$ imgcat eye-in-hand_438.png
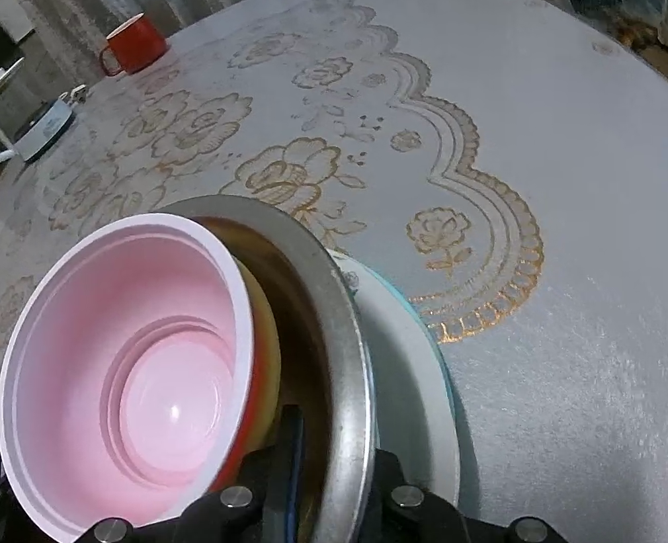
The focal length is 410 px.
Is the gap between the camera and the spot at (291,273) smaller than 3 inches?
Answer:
no
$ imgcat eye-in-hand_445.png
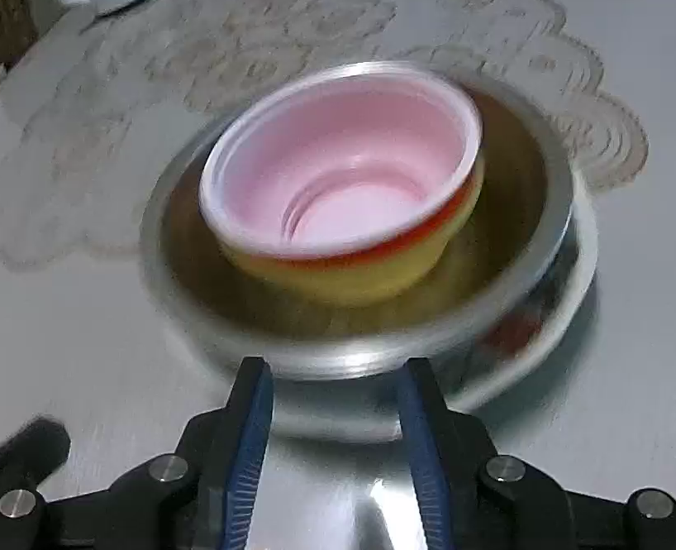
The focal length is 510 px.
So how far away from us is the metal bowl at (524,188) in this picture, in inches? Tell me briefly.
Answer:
Roughly 7.0 inches.
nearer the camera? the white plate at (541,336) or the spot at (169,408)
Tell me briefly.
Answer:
The white plate at (541,336) is nearer.
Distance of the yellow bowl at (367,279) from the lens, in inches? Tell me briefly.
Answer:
Looks like 7.0 inches.
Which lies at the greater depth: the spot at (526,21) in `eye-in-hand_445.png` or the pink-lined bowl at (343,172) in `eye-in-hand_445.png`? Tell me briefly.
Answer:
My answer is the spot at (526,21) in `eye-in-hand_445.png`.
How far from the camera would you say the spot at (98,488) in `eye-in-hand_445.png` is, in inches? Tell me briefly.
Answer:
Estimated at 8.1 inches.
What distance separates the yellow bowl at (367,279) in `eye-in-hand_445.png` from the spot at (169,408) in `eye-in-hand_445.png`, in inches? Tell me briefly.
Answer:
Approximately 4.8 inches.
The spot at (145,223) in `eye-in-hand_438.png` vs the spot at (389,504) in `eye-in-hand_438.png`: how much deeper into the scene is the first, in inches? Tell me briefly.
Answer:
Around 2.2 inches, I think.
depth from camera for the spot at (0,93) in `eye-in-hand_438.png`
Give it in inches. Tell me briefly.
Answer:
Its depth is about 18.2 inches.
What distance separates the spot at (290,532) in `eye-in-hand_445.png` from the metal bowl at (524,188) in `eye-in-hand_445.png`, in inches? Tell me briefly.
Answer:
6.3 inches or so.
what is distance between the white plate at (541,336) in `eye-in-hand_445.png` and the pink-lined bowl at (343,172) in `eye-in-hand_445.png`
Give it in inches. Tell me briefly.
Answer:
4.9 inches
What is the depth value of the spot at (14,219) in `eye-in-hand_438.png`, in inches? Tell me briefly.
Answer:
I'd estimate 17.4 inches.
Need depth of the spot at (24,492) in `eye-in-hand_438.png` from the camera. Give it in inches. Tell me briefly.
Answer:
Approximately 3.7 inches.
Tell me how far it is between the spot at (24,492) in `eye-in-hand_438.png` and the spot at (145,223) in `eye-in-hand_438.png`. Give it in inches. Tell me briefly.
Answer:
Estimated: 4.2 inches.
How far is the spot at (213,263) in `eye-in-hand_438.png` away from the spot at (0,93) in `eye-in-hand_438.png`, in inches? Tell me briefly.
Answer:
About 27.3 inches.
